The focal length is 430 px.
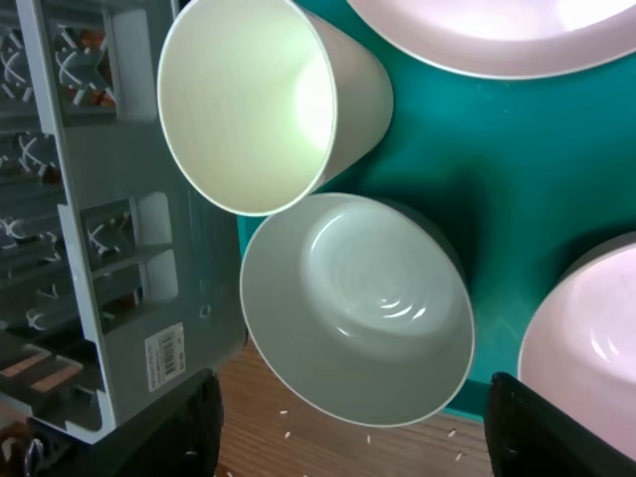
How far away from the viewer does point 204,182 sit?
6.52 inches

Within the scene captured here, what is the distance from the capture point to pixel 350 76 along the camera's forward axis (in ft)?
0.485

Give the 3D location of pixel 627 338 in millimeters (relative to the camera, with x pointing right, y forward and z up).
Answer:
(141, 184, -46)

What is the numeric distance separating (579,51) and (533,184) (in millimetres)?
58

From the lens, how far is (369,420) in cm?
21.3

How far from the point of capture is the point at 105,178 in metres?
0.196

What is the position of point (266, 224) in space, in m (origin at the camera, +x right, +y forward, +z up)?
(-0.024, 0.207, 0.007)

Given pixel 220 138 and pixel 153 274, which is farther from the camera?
pixel 153 274

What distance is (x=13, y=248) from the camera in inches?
14.30

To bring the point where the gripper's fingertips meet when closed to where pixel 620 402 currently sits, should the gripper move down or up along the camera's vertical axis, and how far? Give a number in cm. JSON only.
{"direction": "down", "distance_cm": 4.2}

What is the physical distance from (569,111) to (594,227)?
5.2cm

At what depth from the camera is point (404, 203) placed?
22.0cm

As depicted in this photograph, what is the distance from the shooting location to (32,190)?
0.320m

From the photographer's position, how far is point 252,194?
167 mm

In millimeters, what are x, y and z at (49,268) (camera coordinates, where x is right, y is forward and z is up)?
(-202, 340, -23)

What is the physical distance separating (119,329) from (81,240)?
4.9cm

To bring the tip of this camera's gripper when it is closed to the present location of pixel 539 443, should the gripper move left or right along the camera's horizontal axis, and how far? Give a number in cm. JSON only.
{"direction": "right", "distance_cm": 2.8}

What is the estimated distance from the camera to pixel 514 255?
0.662ft

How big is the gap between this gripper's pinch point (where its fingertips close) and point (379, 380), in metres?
0.147

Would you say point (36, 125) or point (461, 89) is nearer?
point (461, 89)

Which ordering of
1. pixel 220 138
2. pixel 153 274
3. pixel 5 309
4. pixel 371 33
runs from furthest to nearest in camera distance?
pixel 5 309, pixel 153 274, pixel 371 33, pixel 220 138

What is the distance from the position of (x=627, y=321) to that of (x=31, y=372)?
0.338 meters

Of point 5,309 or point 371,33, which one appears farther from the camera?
point 5,309

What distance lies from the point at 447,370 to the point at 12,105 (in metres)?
0.341

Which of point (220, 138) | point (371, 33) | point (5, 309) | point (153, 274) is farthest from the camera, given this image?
point (5, 309)

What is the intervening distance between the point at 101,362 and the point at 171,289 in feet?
0.157

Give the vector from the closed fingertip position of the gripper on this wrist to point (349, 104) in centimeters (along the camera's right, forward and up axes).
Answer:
(0.3, 5.0, 8.0)
